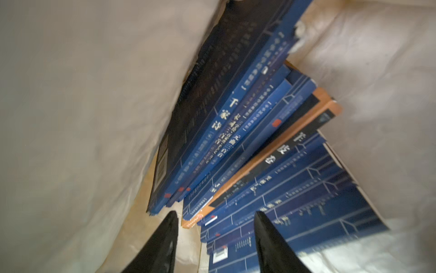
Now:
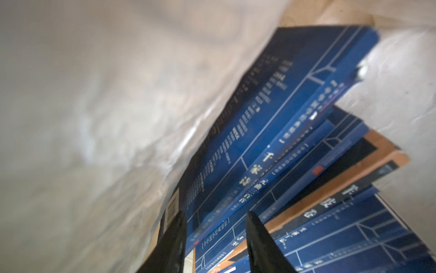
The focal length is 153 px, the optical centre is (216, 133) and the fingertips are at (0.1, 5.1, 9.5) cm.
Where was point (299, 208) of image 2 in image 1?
[261, 154]
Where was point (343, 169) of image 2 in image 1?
[295, 120]
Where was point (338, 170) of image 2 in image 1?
[292, 122]
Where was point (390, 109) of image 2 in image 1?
[353, 78]
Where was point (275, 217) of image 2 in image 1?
[244, 165]
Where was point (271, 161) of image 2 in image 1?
[237, 108]
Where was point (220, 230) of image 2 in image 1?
[203, 183]
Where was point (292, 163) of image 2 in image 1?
[259, 120]
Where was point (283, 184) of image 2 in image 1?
[251, 137]
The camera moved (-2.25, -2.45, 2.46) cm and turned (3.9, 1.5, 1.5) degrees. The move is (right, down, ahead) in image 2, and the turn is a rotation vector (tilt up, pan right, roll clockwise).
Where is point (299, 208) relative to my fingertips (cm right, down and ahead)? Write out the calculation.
Same point in image 1: (261, 154)
Lens distortion: small, but non-square pixels can throw off triangulation
Estimated depth ≈ 11.0 cm
Right of the camera ≈ 6.0 cm
Down from the camera ≈ 5.0 cm
Offset = (right, down, depth) - fingertips = (6.0, 5.0, 11.0) - (0.1, 5.1, 9.5) = (5.9, -0.1, 1.5) cm
Would closing now pinch that exact spot? no
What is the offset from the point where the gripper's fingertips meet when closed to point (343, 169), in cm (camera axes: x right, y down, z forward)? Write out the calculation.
Same point in image 1: (295, 120)
Lens distortion: small
With the camera's turn undone = (295, 120) rotated by (-3.9, -1.5, -1.5) degrees = (289, 129)
Parallax in x = 289 - 343 = -54 px
Pixels from centre = 289 - 216 = 73 px
Depth = (focal length × move right - pixels from centre × move ahead) / parallax = (153 × (-2.25) - 73 × 2.46) / (-54) = (-344.25 - 179.58) / (-54) = -523.83 / (-54) = 9.7 cm
Right of the camera ≈ 8.1 cm
Down from the camera ≈ 2.1 cm
Offset = (right, down, depth) - fingertips = (8.1, 2.1, 9.7) - (0.1, 5.1, 9.5) = (8.0, -3.0, 0.2) cm
Would closing now pinch that exact spot? no
